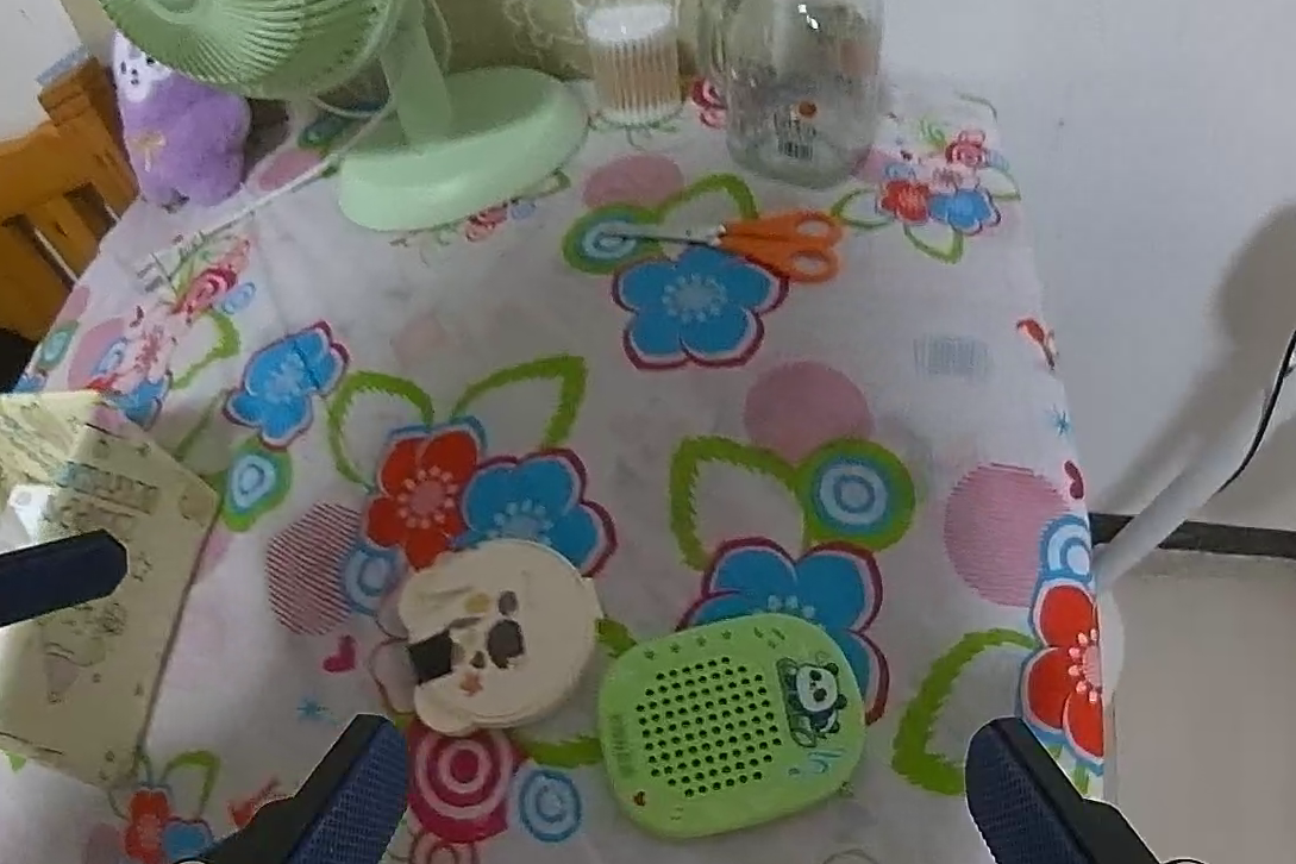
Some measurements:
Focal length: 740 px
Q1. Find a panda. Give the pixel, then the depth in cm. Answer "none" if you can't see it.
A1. 734,725, 24.4 cm

